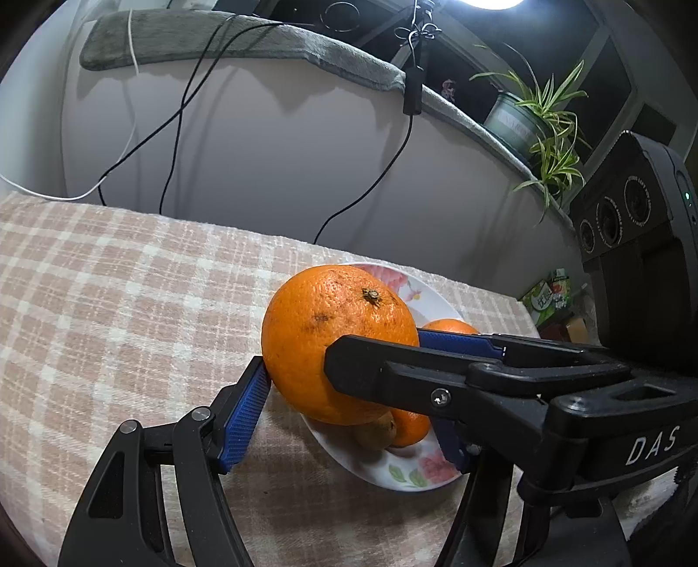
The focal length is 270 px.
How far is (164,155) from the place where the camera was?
274 mm

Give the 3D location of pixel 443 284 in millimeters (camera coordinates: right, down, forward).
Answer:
(127, -7, 329)

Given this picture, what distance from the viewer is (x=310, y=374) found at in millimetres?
91

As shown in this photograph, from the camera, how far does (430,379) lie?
6.1cm

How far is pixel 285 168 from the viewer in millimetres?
339

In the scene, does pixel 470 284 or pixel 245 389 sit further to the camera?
pixel 470 284

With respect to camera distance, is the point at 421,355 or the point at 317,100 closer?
the point at 421,355

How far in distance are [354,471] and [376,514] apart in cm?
5.5

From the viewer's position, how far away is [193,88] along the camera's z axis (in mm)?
217

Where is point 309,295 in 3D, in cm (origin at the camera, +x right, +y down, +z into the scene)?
(-1.3, 0.2, 10.0)

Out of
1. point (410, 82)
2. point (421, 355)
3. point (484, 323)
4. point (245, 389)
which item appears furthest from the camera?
point (484, 323)

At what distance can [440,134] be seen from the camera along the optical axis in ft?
1.068

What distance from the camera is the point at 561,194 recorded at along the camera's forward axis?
27.8 cm

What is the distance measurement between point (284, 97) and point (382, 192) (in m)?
0.210

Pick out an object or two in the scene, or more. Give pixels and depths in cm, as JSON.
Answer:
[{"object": "pink checked cloth", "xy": [130, 314], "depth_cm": 13.6}, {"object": "floral plate", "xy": [410, 476], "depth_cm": 12.6}, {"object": "large orange", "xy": [320, 320], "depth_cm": 9.4}, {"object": "potted plant", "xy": [536, 118], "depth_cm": 33.1}]

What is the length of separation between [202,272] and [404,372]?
0.574 feet

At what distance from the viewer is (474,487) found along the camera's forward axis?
4.8 centimetres

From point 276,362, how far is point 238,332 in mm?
87
